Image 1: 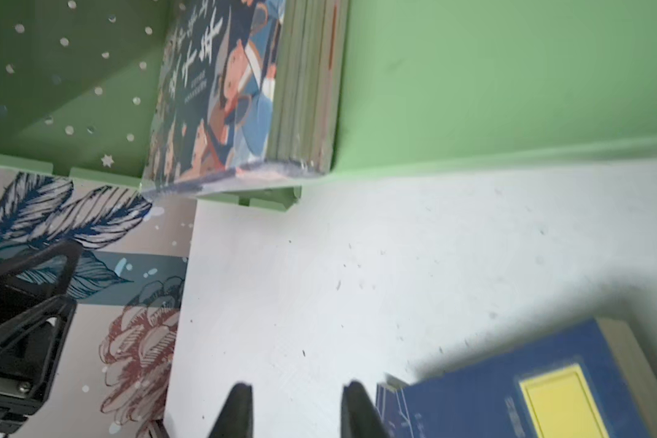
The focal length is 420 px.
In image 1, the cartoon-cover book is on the left.
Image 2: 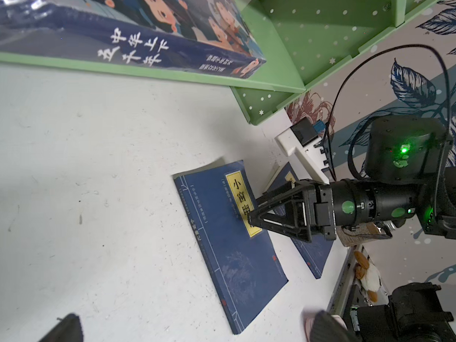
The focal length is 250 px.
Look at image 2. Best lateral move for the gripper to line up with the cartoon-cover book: left.
